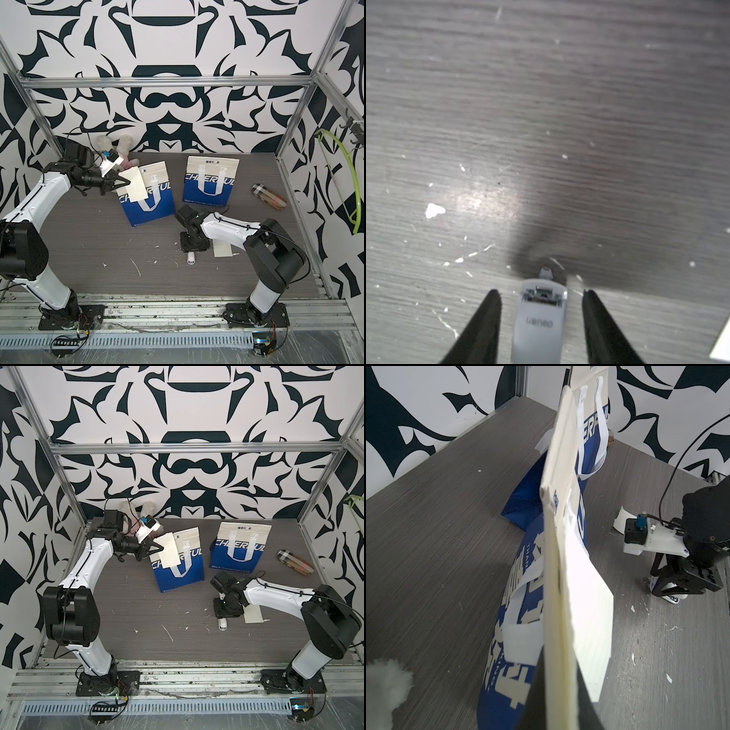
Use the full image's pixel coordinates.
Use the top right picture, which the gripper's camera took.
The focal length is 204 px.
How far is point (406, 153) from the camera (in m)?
0.09
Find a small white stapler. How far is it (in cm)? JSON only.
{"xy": [539, 322], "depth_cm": 8.4}
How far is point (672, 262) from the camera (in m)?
0.09
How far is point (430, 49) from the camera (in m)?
0.07
